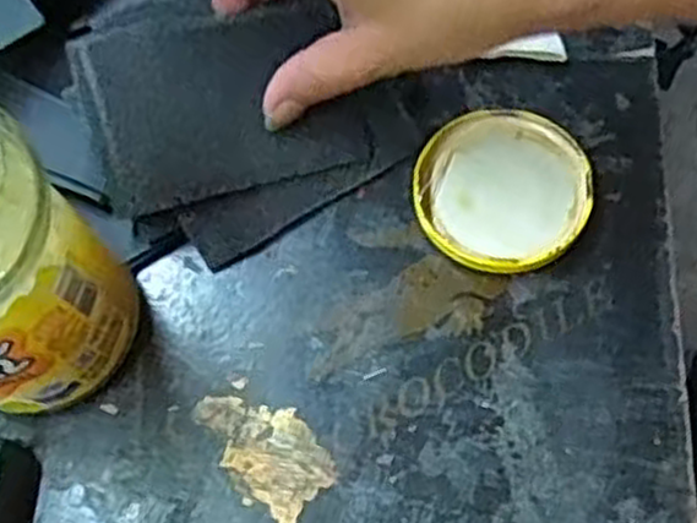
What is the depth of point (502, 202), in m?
0.38
